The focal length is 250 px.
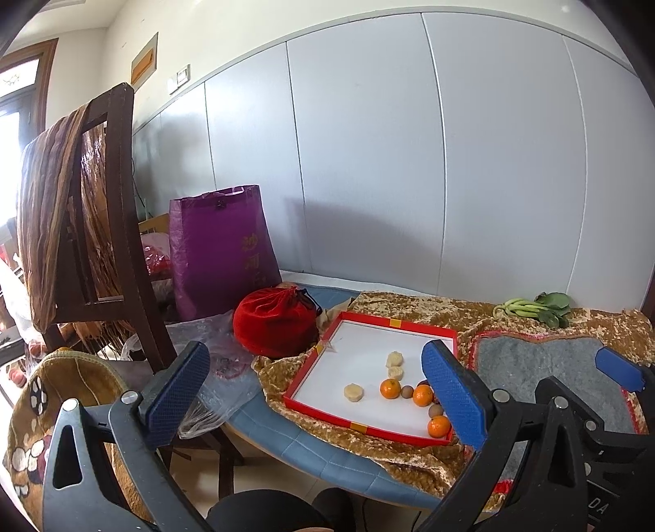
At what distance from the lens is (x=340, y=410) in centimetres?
34.9

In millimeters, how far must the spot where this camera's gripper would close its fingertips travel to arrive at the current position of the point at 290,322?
350

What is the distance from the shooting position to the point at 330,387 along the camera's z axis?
1.296 feet

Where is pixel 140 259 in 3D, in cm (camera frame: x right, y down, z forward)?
(-26.2, -1.2, 31.2)

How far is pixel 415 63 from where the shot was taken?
0.407m

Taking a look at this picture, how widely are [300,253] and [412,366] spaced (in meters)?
0.501

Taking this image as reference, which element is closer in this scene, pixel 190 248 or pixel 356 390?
pixel 356 390

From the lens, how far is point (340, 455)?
27.7cm

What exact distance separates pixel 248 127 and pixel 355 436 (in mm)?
846

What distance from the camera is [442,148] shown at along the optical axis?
1.555ft

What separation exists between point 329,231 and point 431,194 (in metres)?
0.305

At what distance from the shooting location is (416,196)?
1.820 ft

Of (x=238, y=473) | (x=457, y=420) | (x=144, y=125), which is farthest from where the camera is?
(x=144, y=125)

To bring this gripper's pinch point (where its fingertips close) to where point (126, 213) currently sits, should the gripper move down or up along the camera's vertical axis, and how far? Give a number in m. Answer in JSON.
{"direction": "up", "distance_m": 0.112}

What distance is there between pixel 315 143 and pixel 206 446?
85.6cm

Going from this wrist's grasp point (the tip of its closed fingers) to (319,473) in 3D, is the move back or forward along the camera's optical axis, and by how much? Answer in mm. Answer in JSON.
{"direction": "forward", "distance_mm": 132}

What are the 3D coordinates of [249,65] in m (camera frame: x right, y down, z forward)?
(-0.211, -0.655, 0.600)

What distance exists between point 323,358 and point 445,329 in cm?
25.9

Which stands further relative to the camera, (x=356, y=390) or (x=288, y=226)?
(x=288, y=226)

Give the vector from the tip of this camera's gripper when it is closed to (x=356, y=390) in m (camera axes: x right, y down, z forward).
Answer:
(0.067, 0.163, 0.239)

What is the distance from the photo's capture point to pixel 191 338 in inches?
18.58

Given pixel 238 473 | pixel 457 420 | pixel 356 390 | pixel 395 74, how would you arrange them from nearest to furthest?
pixel 457 420
pixel 356 390
pixel 395 74
pixel 238 473

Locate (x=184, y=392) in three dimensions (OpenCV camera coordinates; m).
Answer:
(-0.053, 0.051, 0.083)

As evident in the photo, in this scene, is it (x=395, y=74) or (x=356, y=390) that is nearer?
(x=356, y=390)

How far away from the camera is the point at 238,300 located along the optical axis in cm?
56.1

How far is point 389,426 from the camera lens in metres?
0.310

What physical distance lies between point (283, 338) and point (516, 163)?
633 mm
